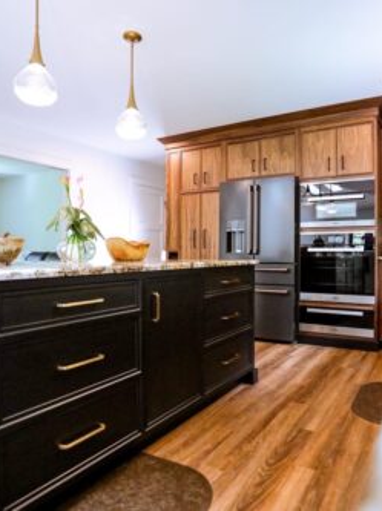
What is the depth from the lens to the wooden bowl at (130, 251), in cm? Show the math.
Edge pixels: (104, 242), (149, 249)
Actual size parallel to the image plane ≈ 22.9 cm
Apparent size = sqrt((149 - 104)^2 + (249 - 242)^2) = 46 px
Focal length ≈ 380 px
Distance from the camera = focal length * actual size / apparent size = 380 * 22.9 / 46 = 189.2 cm
